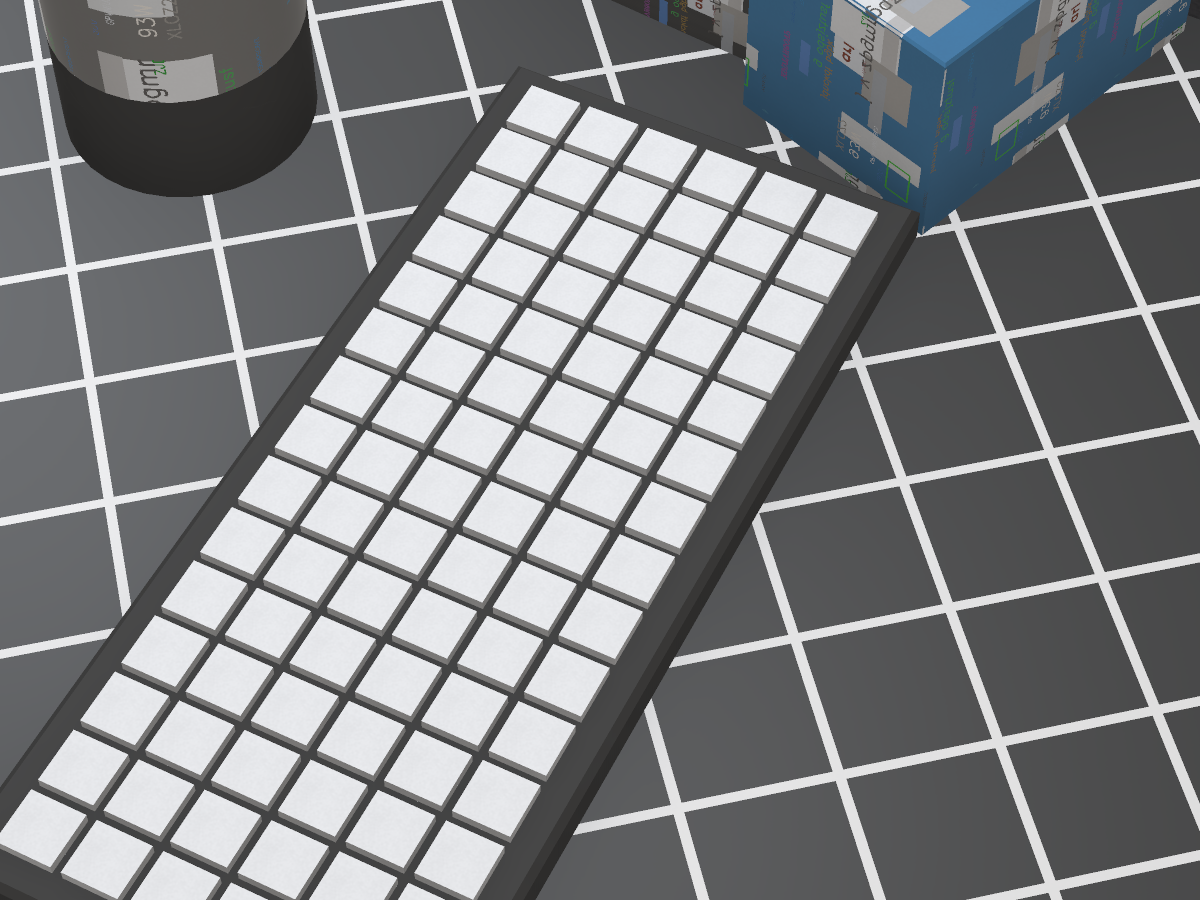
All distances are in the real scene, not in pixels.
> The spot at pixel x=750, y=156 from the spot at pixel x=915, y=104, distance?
6 cm
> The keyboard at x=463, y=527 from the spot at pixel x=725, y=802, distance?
10 cm
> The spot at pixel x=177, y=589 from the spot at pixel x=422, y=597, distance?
6 cm
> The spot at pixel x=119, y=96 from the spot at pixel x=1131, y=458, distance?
30 cm
